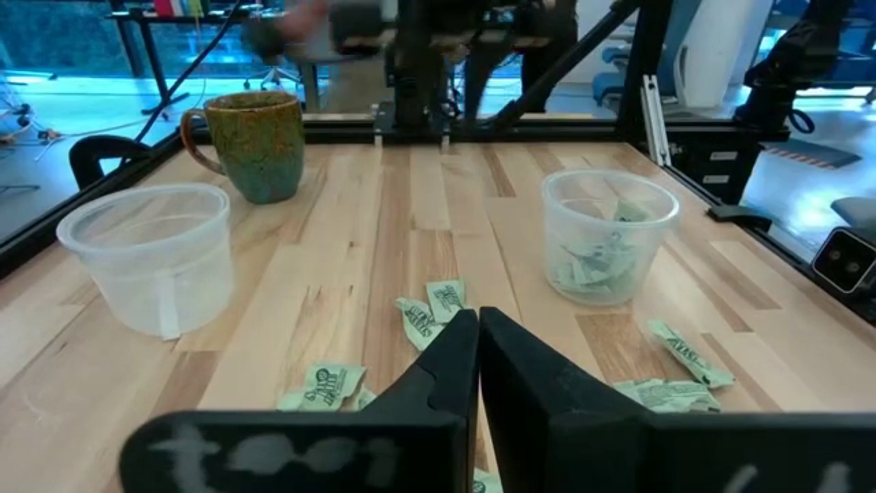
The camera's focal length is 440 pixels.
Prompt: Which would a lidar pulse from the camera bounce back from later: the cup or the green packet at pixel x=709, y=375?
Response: the cup

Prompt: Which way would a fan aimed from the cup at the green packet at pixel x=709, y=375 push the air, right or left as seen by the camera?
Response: right

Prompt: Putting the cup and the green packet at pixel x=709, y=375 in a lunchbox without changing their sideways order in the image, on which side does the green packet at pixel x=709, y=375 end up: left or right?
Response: right

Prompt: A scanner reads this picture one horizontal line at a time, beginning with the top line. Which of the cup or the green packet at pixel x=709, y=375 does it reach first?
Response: the cup

